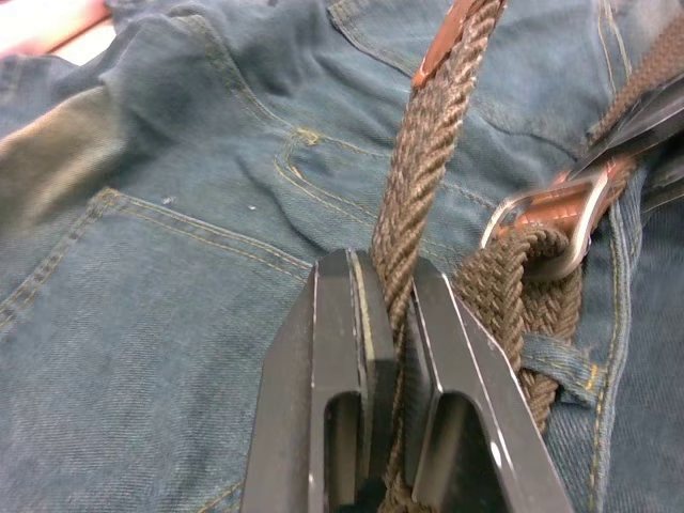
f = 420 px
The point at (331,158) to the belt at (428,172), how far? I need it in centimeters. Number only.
15.8

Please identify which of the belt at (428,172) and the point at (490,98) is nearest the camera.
belt at (428,172)

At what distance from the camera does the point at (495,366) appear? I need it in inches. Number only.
2.4

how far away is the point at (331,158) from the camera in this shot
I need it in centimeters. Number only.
22.5

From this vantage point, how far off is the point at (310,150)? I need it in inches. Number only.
9.2

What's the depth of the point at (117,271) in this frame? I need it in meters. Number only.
0.210

